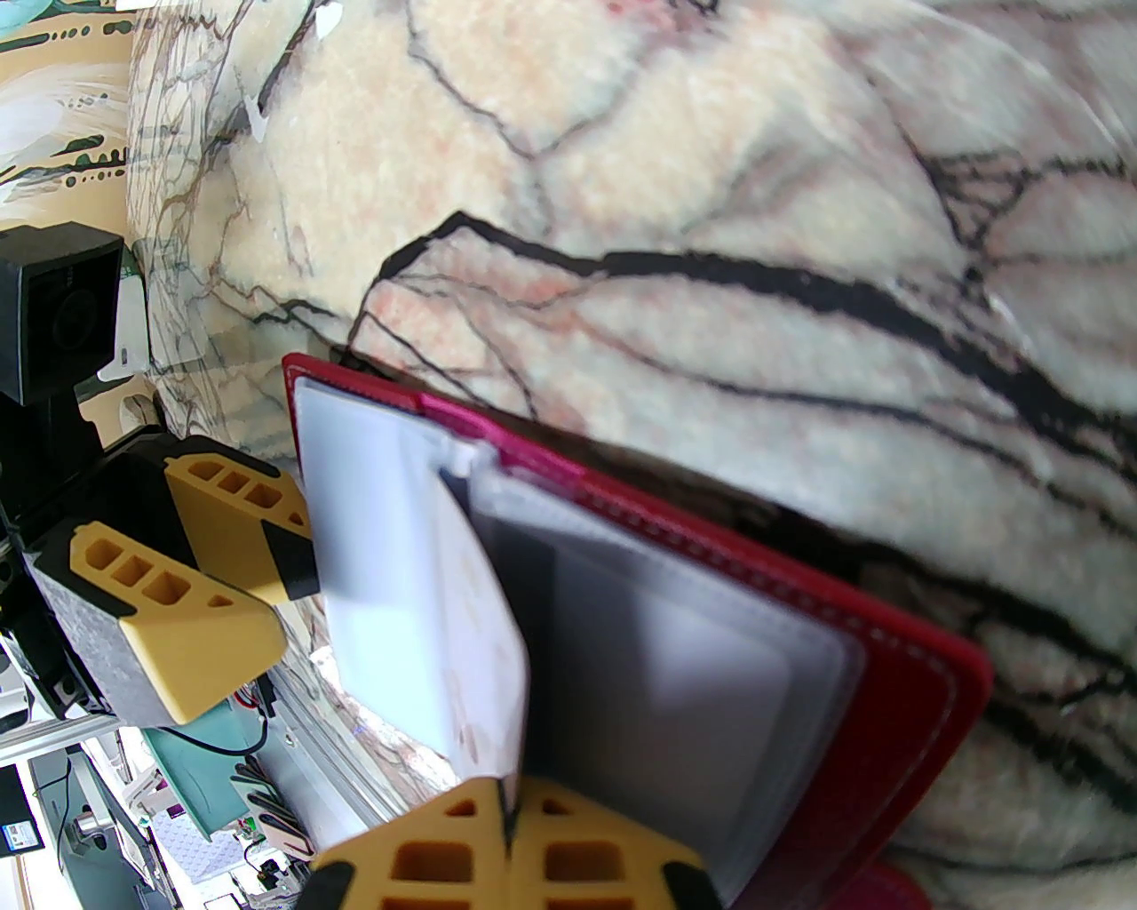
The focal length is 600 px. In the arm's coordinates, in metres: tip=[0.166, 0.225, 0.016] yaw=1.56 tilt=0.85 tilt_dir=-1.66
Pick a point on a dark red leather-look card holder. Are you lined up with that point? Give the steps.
Dark red leather-look card holder: pixel (926, 681)
Where the gripper would land if it went straight down: (551, 739)
Offset right in the picture ≈ 0.049 m
Offset up in the picture ≈ 0.042 m
Picture right, in the arm's axes = (cos(yaw), sin(yaw)) = (cos(1.56), sin(1.56)) = (0.011, 1.000)
Picture up, in the arm's axes = (-sin(yaw), cos(yaw)) = (-1.000, 0.011)
Move = offset right × picture right + offset up × picture up = 0.049 × (0.011, 1.000) + 0.042 × (-1.000, 0.011) = (-0.041, 0.049) m
Target = tip + move = (0.166, 0.225) + (-0.041, 0.049) = (0.125, 0.274) m
Distance to move = √((-0.041)² + 0.049²) = 0.064 m
Lined up (within 0.02 m)? 0.064 ≥ 0.02, so no
